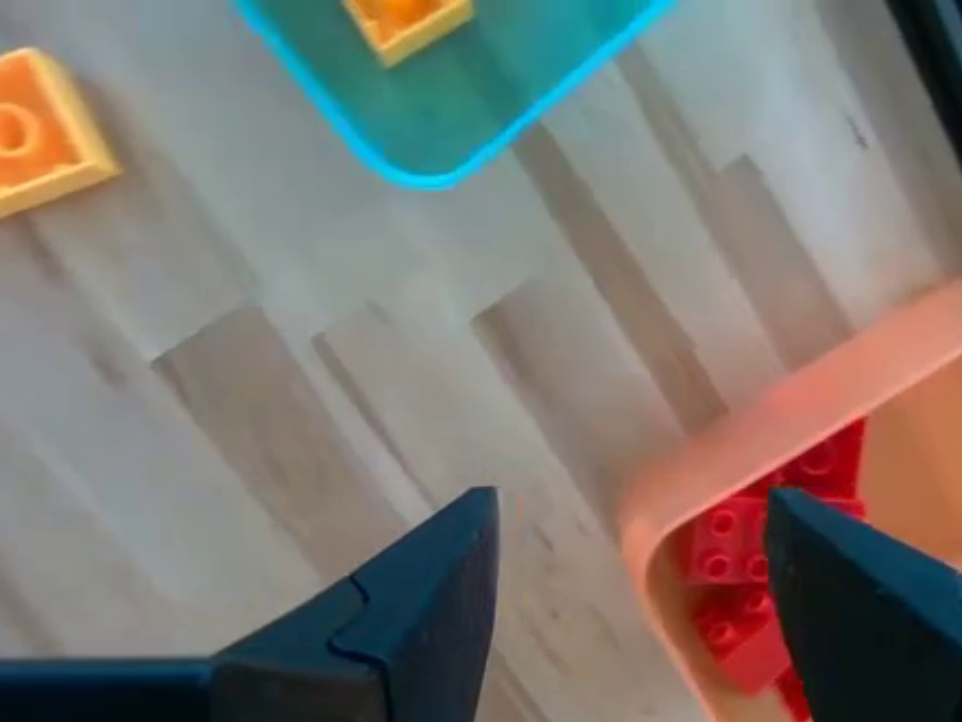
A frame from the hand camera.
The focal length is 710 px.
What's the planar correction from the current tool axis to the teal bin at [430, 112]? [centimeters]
left 5.6 and up 6.1

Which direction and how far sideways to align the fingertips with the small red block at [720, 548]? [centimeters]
right 4.1

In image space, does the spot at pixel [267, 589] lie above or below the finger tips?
Below.

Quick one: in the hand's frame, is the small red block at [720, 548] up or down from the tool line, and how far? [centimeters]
down 8.1

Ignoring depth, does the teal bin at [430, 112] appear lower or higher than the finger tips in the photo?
Higher.

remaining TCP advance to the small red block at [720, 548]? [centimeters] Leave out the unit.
11.6

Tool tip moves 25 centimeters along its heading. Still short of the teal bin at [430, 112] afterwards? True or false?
False.

